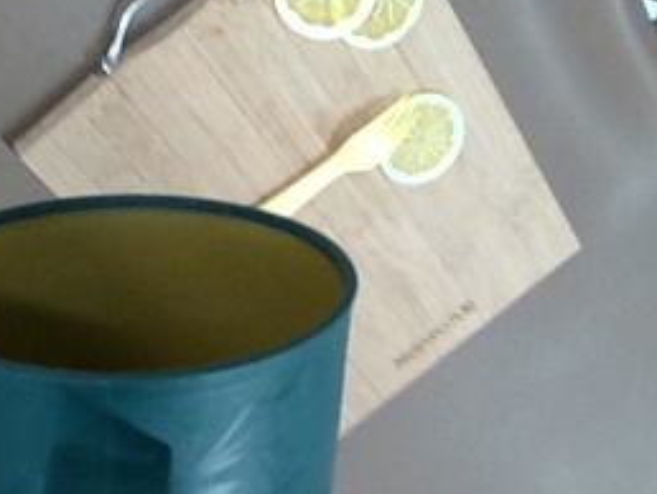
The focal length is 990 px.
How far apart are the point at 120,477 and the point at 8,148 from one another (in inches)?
17.05

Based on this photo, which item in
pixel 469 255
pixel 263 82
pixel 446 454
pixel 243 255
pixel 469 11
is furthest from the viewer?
pixel 446 454

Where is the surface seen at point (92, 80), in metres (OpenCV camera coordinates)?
(-0.126, -0.089, 0.519)

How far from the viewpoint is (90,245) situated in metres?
0.190

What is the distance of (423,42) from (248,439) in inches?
18.54

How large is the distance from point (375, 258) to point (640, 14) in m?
0.220

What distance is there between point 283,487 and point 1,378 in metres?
0.048

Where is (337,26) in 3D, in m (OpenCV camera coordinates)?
(0.003, -0.120, 0.554)

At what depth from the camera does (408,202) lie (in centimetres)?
64.3

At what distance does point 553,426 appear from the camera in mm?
843

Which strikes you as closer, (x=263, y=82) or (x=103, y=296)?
(x=103, y=296)

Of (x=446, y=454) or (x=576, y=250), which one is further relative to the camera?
(x=446, y=454)

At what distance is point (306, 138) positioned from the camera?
1.924 feet

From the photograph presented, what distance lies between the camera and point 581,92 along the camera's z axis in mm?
667

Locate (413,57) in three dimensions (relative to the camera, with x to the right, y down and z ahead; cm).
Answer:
(4.7, -10.9, 59.1)

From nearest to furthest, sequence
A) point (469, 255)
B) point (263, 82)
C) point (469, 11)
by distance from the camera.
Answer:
point (263, 82) → point (469, 11) → point (469, 255)

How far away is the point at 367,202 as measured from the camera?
2.063 ft

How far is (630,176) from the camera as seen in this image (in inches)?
28.75

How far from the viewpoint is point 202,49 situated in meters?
0.531

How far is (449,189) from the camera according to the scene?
65.1cm

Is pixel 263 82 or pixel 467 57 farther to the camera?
pixel 467 57

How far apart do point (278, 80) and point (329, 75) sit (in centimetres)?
3.1

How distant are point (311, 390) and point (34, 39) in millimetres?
404
